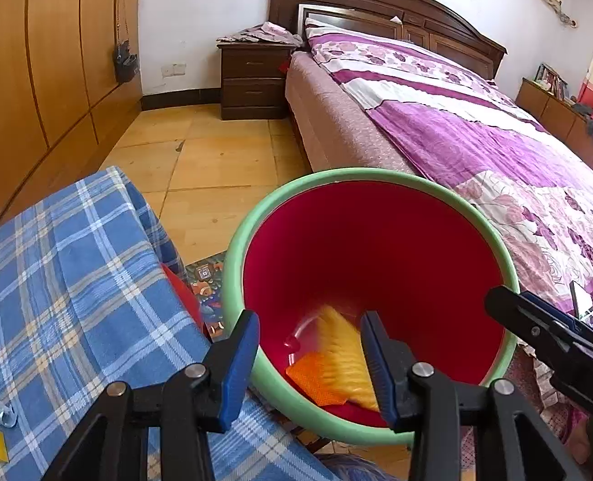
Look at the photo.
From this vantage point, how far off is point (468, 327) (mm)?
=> Depth: 232 millimetres.
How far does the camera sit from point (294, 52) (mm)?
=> Around 1409 millimetres.
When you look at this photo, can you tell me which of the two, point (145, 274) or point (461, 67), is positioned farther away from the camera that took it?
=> The farther one is point (461, 67).
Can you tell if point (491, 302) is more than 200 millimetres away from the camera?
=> No.
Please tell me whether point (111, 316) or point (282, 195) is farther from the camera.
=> Point (282, 195), it's more distant.
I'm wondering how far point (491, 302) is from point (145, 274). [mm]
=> About 241 millimetres.
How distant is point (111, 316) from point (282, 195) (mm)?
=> Approximately 171 millimetres.
